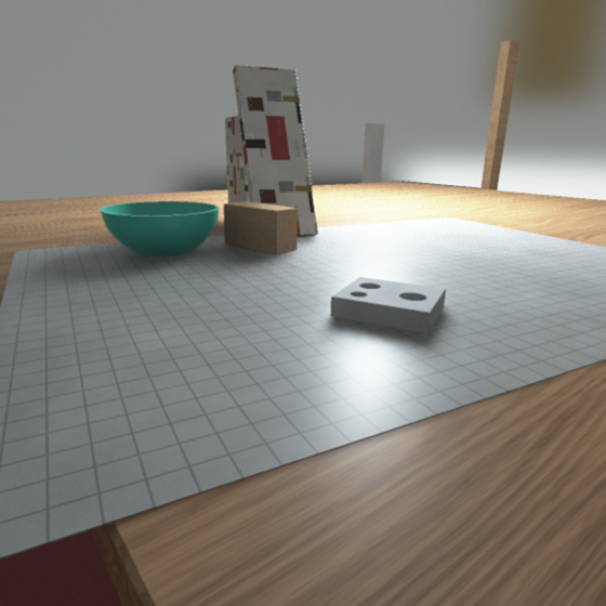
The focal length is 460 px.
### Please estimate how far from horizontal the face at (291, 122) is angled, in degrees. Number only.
67

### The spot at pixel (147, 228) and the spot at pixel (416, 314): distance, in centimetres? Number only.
26.0

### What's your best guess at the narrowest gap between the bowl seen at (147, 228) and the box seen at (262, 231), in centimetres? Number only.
0.9

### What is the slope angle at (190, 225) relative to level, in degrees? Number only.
73

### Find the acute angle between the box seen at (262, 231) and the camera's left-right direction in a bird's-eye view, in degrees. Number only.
39

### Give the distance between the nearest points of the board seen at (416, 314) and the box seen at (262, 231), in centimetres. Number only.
14.0

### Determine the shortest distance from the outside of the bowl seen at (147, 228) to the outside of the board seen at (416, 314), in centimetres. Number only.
17.5

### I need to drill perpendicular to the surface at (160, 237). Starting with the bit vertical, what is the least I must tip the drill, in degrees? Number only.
61

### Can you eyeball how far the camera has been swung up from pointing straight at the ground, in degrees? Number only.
71

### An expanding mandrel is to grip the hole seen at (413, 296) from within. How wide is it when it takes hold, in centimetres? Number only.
1.8

